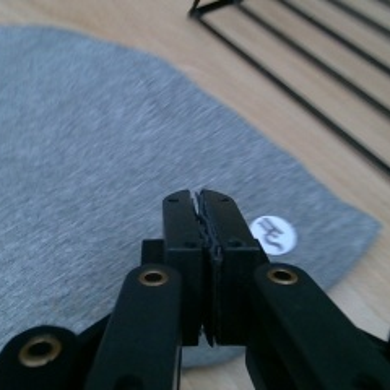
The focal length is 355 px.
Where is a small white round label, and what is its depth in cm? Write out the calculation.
Position in the image: (272, 234)
Opposite edges: (262, 217), (288, 252)
Apparent span = √((288 - 262)² + (252 - 217)²) = 44 px
Actual span ≈ 1.7 cm
Depth = focal length · actual span / apparent span = 355 · 1.7 / 44 = 13.7 cm
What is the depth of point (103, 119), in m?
0.175
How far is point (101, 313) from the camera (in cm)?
12.2
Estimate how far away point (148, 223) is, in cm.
14.4
